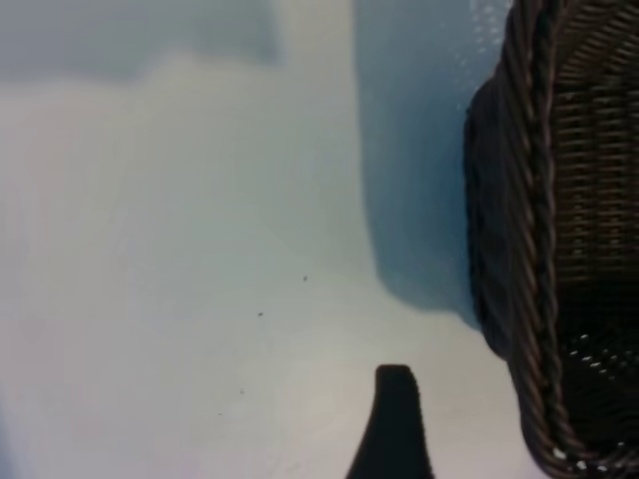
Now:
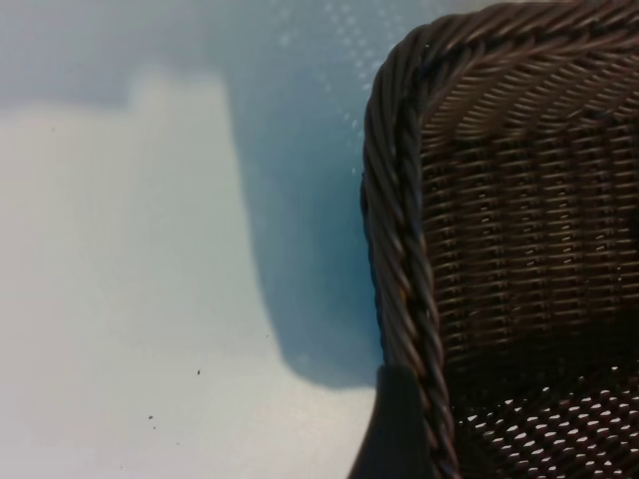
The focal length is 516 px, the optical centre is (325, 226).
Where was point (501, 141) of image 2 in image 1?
[597, 88]
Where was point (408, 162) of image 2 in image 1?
[543, 65]
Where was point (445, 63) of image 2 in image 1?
out of view
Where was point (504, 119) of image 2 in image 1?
[604, 64]
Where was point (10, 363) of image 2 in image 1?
[153, 254]
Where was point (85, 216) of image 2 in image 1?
[222, 131]
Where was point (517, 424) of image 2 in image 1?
[595, 357]
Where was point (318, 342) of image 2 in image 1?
[411, 266]
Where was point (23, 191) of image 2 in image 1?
[174, 104]
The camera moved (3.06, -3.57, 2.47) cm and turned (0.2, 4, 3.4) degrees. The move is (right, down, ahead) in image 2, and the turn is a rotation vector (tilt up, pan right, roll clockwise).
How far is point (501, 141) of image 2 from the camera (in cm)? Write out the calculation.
Same point in image 1: (597, 88)
Lens distortion: small
Without the rotation = (597, 88) rotated by (-0.2, -4, -3.4) degrees = (544, 80)
Shift in y = 80 - 141 = -61 px
Pixels from centre = 80 - 226 = -146 px
Depth = (focal length * move down - pixels from centre * move ahead) / shift = (516 * (-3.57) - (-146) * 2.47) / (-61) = (-1842.12 - (-360.62)) / (-61) = -1481.5 / (-61) = 24.3 cm
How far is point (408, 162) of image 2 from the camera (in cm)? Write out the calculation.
Same point in image 1: (543, 65)
Lens distortion: small
Without the rotation = (543, 65) rotated by (-0.2, -4, -3.4) degrees = (492, 60)
Shift in y = 60 - 162 = -102 px
Pixels from centre = 60 - 226 = -166 px
Depth = (focal length * move down - pixels from centre * move ahead) / shift = (516 * (-3.57) - (-166) * 2.47) / (-102) = (-1842.12 - (-410.02)) / (-102) = -1432.1 / (-102) = 14.0 cm
